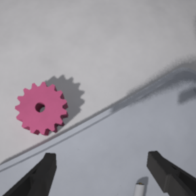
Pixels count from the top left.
What distance is the tray near [110, 176] from the camera at?

Relative to the camera, the tray near [110, 176] sits at a depth of 18.2 centimetres.

Depth reading at the gear near [36, 103]?

The z-distance from the camera to the gear near [36, 103] is 17.7 centimetres.

Determine whether the spot at [123, 188] is positioned at a distance of less than 40 centimetres from the camera.

Yes

Depth of the spot at [37, 13] from the viewer?

In this image, the depth of the spot at [37, 13] is roughly 23.4 centimetres.

Taking depth into account, what's the distance between the gear near [36, 103] and the tray near [110, 176]?

In the real scene, the gear near [36, 103] and the tray near [110, 176] are separated by 10.8 centimetres, point to point.

What is the depth value of the spot at [57, 37]?

Relative to the camera, the spot at [57, 37] sits at a depth of 22.5 centimetres.

Work out how far the spot at [1, 2] is from the camera's viewpoint.

The range from the camera to the spot at [1, 2] is 23.7 centimetres.

Check whether the distance from the camera to the spot at [50, 123] exceeds 30 centimetres.

No

